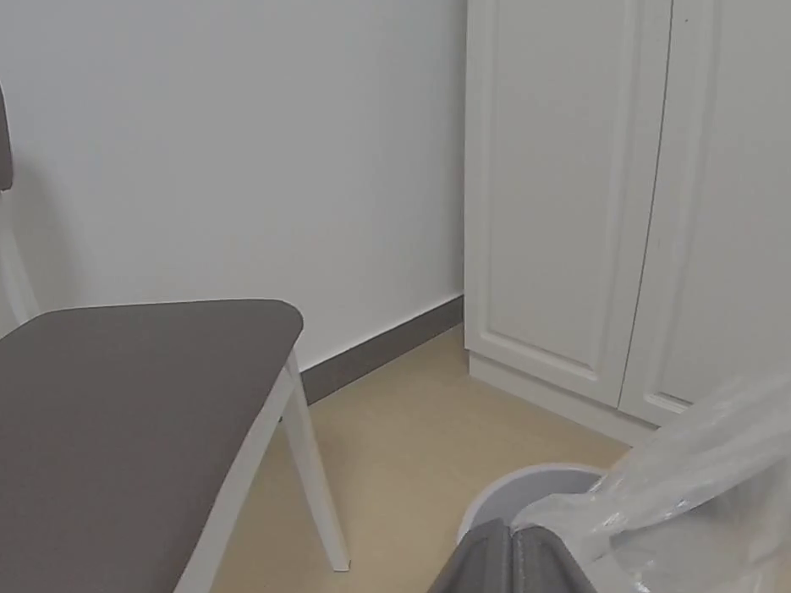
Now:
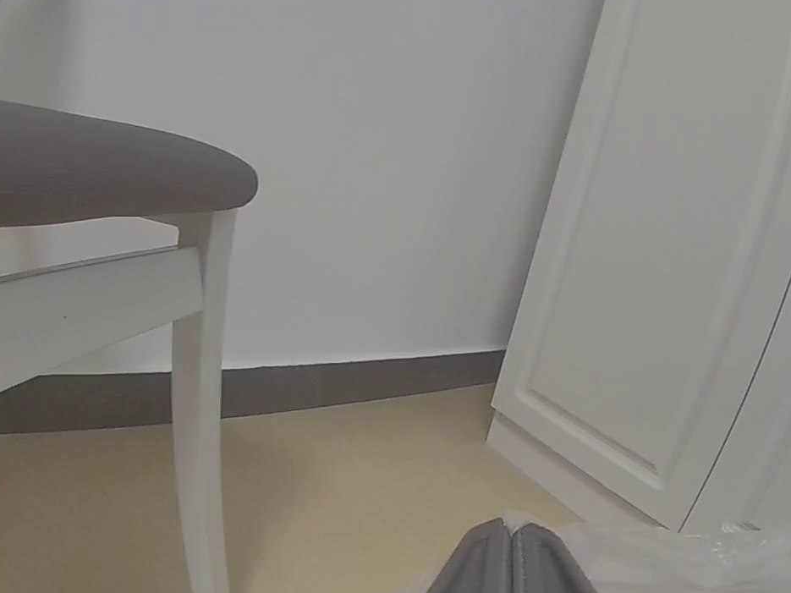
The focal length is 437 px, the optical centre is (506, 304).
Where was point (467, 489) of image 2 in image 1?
[466, 415]
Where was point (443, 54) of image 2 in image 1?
[344, 87]
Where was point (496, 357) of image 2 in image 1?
[455, 306]
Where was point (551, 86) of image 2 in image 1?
[440, 71]
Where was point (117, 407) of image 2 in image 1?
hidden
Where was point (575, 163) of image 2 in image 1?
[476, 153]
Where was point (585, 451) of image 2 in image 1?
[541, 365]
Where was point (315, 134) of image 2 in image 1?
[268, 196]
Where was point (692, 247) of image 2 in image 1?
[576, 208]
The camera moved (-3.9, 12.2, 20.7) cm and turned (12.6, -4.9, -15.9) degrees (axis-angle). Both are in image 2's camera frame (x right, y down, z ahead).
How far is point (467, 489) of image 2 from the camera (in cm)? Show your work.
Match in image 1: (466, 415)
Lens distortion: too large to triangulate
Depth by eye ~ 68.2 cm
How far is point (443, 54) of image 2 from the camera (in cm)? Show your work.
Match in image 1: (344, 87)
Lens distortion: too large to triangulate
Depth by eye ~ 70.1 cm
